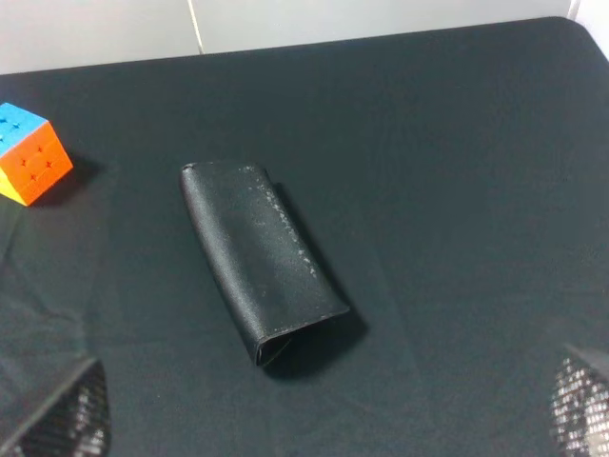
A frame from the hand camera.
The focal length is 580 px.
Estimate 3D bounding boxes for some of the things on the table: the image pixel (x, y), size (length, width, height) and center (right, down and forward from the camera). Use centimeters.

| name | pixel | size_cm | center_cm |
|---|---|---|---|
| black leather glasses case | [272, 287] | [16.9, 7.0, 3.6] | [-3.8, 1.4, 43.4] |

